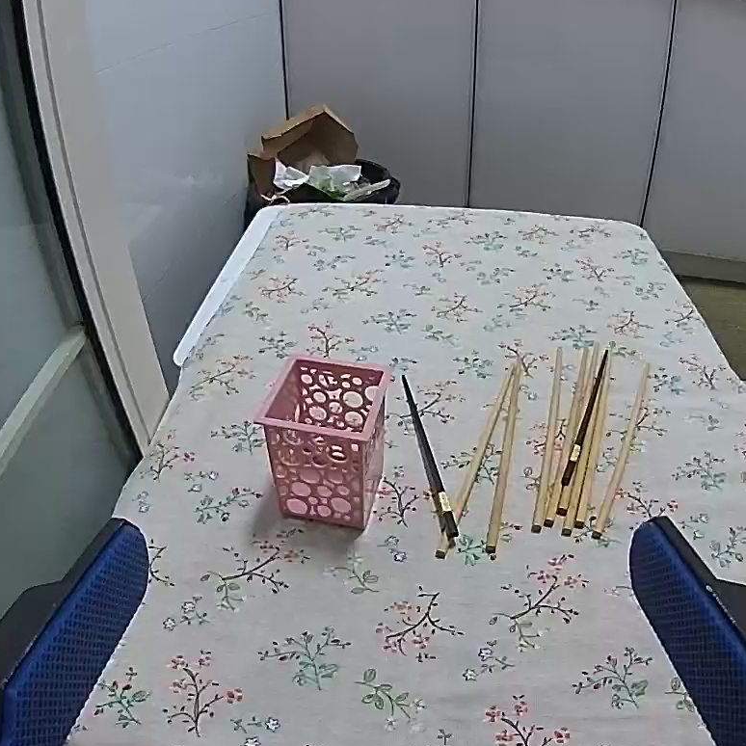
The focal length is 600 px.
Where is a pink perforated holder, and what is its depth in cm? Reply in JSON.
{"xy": [335, 468], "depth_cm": 39.8}
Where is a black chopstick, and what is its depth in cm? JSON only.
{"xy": [432, 472], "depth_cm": 47.3}
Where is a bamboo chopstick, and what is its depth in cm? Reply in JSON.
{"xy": [545, 477], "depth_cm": 46.7}
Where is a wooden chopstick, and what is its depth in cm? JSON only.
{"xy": [625, 451], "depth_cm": 48.8}
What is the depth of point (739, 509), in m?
0.432
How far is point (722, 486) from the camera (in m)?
0.454
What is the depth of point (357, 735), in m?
0.305
